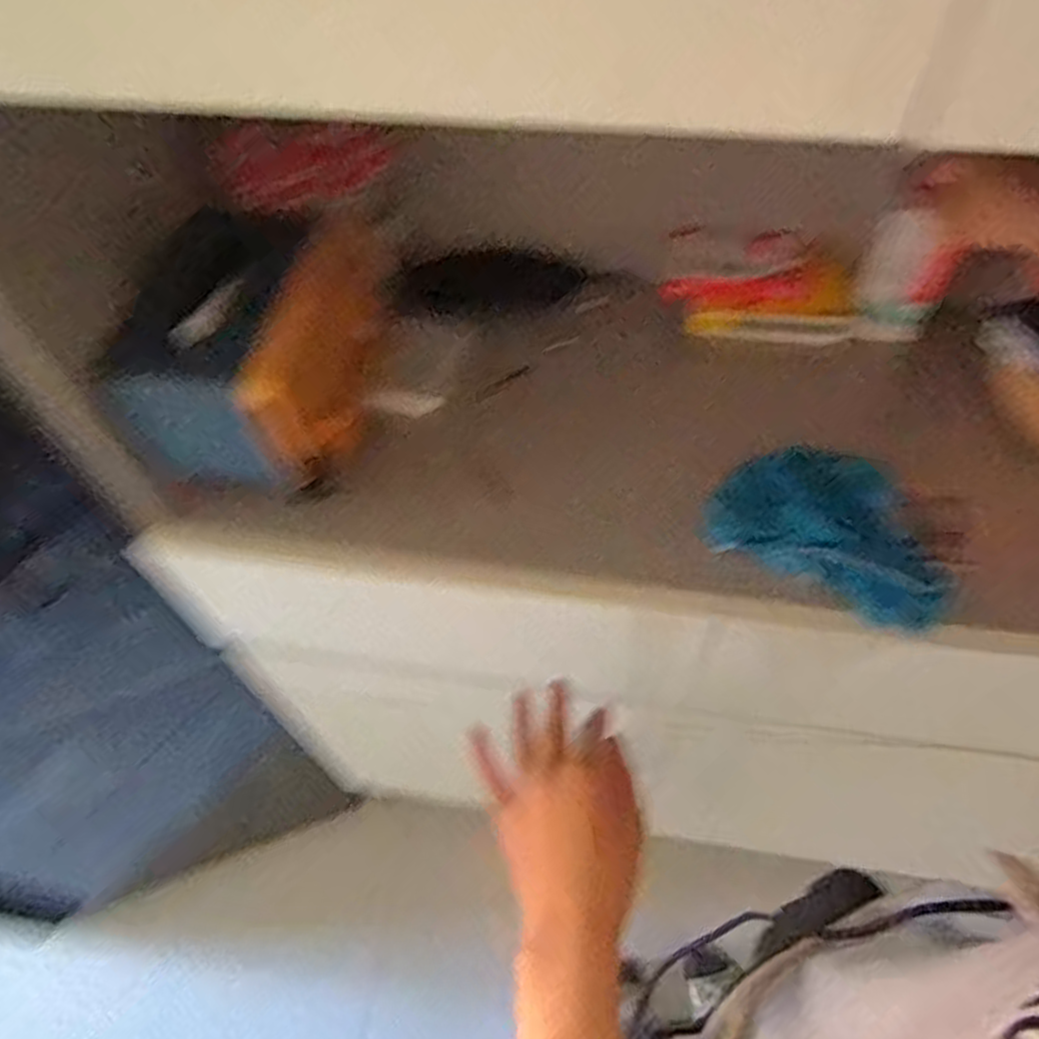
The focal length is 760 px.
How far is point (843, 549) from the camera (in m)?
0.539
